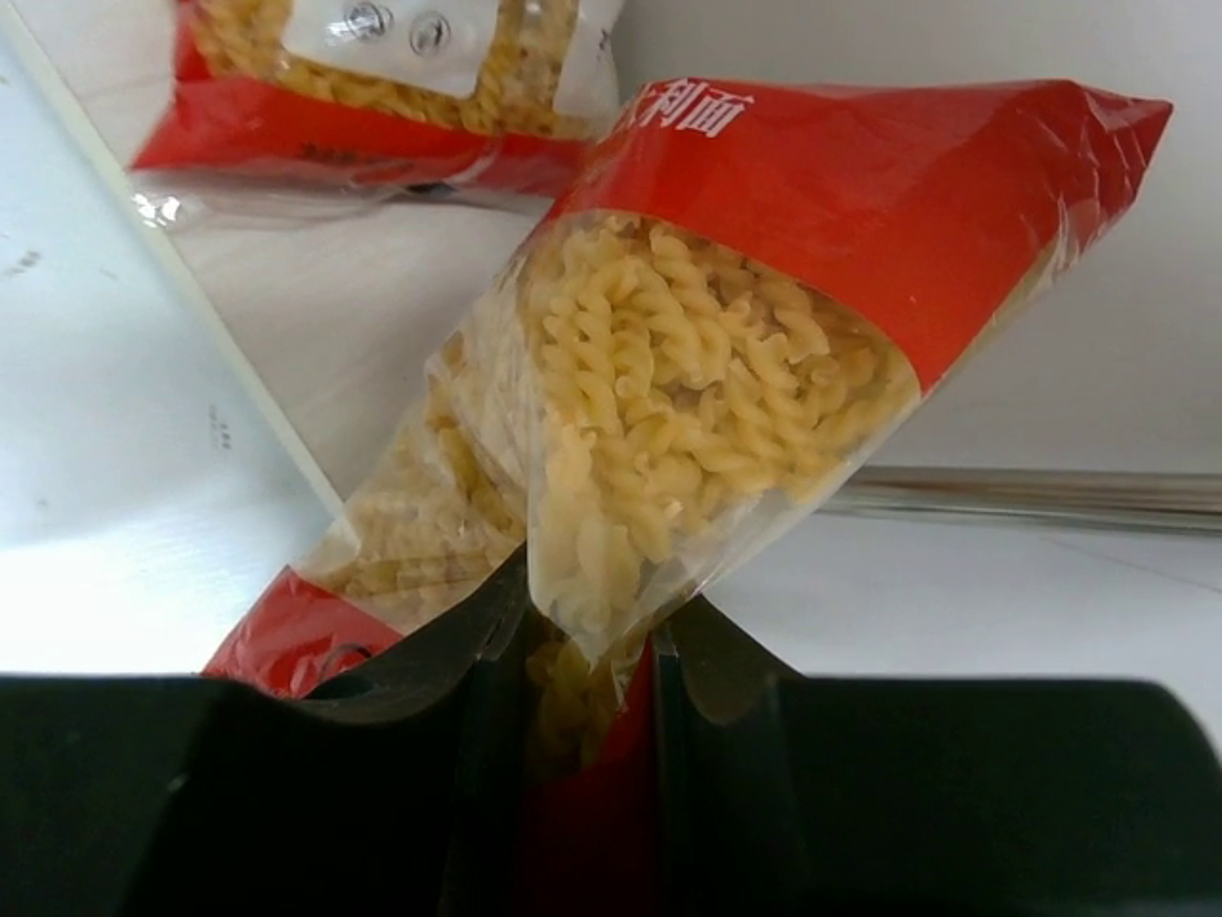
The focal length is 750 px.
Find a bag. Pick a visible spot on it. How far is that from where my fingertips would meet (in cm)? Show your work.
Where the fingertips would meet: at (598, 549), depth ≈ 14.9 cm
Bag: at (384, 94), depth ≈ 18.6 cm
Ahead = object depth − fingertip depth = 18.6 − 14.9 = 3.7 cm
Right of the fingertips ≈ -5.5 cm
Down from the fingertips ≈ -10.9 cm
Straight-line distance = √(ahead² + right² + down²) = √(3.7² + (-5.5)² + (-10.9)²) = 12.8 cm
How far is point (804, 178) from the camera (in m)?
0.109
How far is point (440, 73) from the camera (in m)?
0.191
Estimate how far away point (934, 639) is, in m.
0.374
